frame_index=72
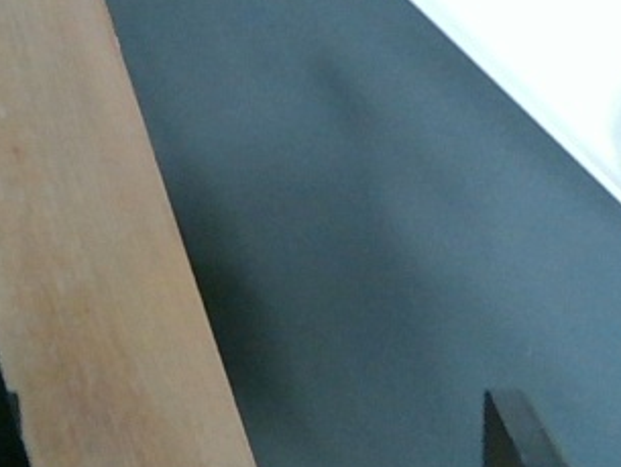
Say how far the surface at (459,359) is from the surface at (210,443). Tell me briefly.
Just about 7.9 inches.
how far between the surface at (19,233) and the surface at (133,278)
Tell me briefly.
I get 1.3 inches.
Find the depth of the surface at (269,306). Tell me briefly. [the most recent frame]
About 16.5 inches.
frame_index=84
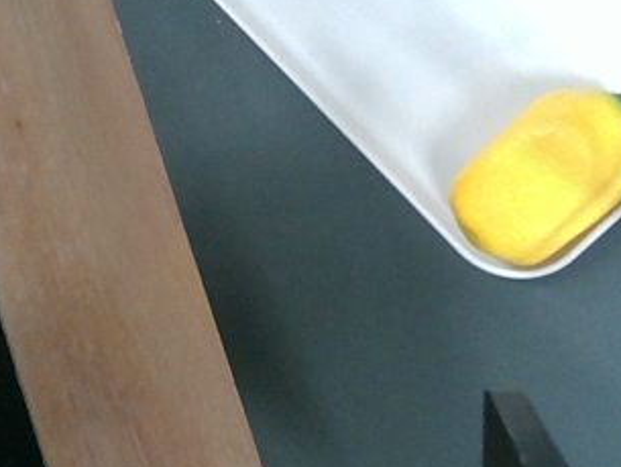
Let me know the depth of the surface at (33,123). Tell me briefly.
The surface at (33,123) sits about 7.1 inches away.
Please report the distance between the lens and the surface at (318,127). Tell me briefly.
15.1 inches or so.
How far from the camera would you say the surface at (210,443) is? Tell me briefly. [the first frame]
I'd say 8.1 inches.
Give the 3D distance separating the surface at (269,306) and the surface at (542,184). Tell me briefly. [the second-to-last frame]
It's about 6.1 inches.
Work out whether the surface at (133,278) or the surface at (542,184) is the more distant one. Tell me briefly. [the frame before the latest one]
The surface at (542,184).
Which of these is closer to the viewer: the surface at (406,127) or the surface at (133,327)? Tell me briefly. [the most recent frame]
The surface at (133,327), it seems.
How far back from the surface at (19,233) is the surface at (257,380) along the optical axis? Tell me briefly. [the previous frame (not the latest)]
10.2 inches behind.
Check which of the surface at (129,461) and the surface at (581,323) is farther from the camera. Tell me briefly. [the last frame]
The surface at (581,323) is farther.
